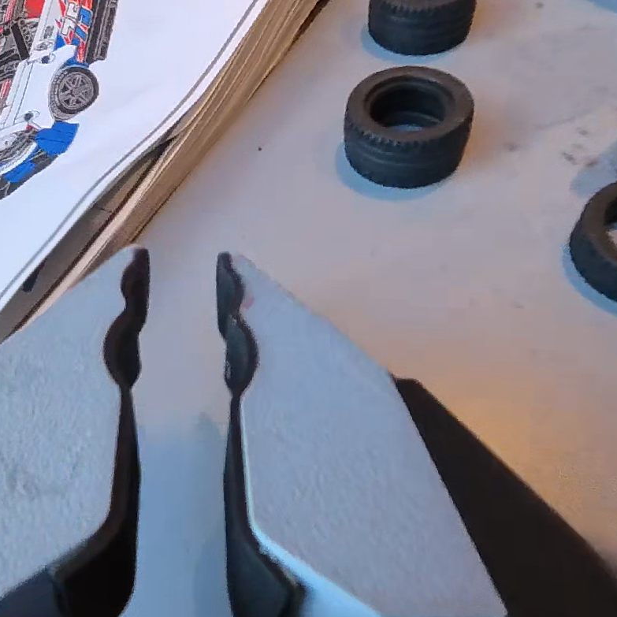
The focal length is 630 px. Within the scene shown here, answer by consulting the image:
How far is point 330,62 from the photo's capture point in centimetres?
28.6

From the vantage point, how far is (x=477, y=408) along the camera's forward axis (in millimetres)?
192

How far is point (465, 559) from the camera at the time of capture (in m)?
0.07

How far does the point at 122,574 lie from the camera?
0.241ft

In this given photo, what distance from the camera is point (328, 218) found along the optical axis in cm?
23.3

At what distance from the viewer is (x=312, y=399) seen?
0.09m

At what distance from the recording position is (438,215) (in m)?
0.23

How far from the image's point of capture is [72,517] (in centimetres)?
6.9

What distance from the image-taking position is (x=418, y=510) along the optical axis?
7.8 centimetres
